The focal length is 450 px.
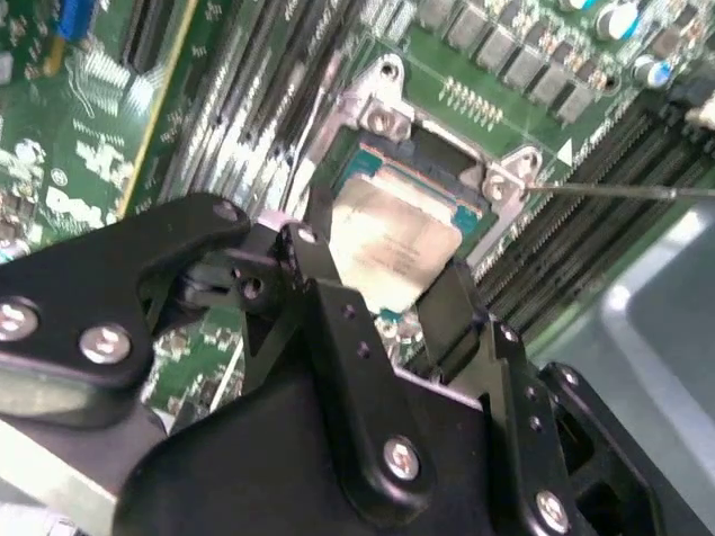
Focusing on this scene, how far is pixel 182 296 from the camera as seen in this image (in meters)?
0.100

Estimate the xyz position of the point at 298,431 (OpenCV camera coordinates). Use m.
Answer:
(-0.009, 0.025, 0.069)

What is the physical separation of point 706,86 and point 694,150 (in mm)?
29

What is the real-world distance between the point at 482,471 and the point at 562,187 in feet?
0.342

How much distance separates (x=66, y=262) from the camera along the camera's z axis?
0.234ft

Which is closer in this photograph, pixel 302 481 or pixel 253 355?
pixel 302 481

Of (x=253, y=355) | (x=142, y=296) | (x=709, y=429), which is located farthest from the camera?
(x=709, y=429)

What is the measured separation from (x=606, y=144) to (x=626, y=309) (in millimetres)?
66

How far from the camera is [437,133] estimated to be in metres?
0.145

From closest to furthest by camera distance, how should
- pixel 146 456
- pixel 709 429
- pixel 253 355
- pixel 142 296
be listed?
pixel 146 456 → pixel 142 296 → pixel 253 355 → pixel 709 429

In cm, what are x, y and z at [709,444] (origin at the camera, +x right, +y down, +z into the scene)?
(10.1, 5.0, 12.7)

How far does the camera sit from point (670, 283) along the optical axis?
16.2cm

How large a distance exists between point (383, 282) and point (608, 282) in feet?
0.307

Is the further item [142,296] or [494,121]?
[494,121]

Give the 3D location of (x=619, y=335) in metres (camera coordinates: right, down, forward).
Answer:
(0.100, 0.025, 0.169)

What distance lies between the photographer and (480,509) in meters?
0.072

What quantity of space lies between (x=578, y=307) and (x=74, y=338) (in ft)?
0.589

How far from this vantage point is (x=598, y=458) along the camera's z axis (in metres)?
0.097

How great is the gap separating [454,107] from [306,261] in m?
0.076

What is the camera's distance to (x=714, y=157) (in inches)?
5.43

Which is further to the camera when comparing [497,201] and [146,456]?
[497,201]

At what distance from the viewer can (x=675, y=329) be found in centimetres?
15.2

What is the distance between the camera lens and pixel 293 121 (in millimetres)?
145
